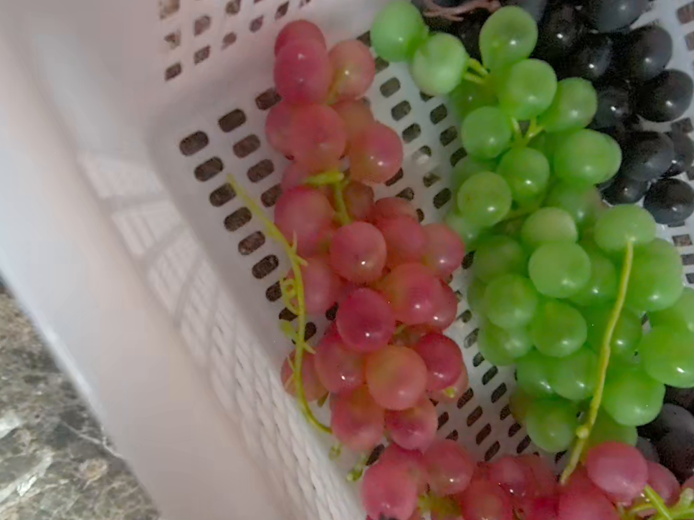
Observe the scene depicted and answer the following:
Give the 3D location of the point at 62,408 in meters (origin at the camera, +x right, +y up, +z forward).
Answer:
(-0.096, -0.046, 0.151)

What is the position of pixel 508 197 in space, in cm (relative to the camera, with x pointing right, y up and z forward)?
(5.1, 1.8, 16.2)

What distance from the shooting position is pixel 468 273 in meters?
0.184

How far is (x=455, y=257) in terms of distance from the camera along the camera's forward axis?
158mm

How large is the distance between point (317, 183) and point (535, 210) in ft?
0.235

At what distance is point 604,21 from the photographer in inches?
6.61

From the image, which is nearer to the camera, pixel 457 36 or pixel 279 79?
pixel 279 79

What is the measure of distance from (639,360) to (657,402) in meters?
0.013

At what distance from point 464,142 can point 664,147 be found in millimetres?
74

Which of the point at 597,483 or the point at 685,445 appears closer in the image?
the point at 597,483

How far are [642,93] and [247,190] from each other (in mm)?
142

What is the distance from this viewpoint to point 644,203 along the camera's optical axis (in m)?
0.197

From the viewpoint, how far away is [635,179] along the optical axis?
7.31 inches

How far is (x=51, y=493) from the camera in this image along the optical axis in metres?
0.150

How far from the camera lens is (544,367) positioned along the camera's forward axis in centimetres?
16.8

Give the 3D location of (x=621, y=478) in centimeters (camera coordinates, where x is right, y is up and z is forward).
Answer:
(8.3, -6.3, 15.6)

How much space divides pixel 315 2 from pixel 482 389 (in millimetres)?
141

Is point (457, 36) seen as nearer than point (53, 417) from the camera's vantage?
No

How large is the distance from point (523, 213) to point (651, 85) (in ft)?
0.212

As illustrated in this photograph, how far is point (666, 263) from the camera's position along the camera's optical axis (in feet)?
0.538

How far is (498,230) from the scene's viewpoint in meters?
0.171
